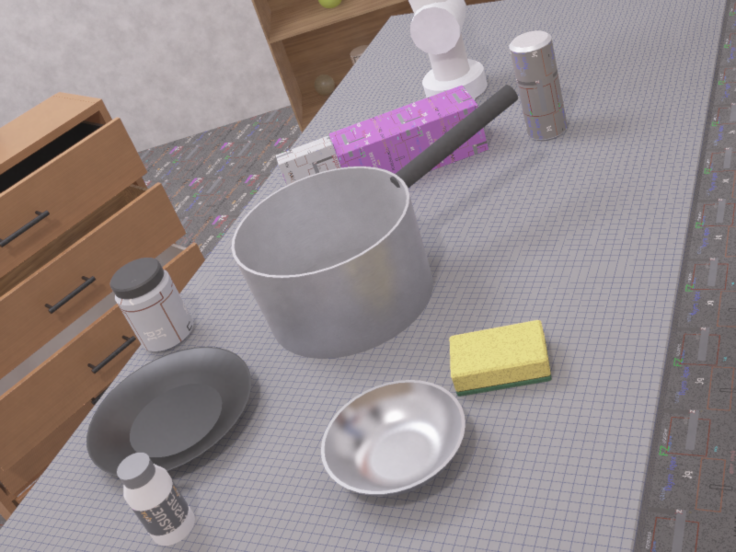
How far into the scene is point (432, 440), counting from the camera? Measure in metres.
0.807
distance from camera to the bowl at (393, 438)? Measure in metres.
0.823
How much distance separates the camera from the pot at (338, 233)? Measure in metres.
1.078
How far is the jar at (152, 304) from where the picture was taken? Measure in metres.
1.001
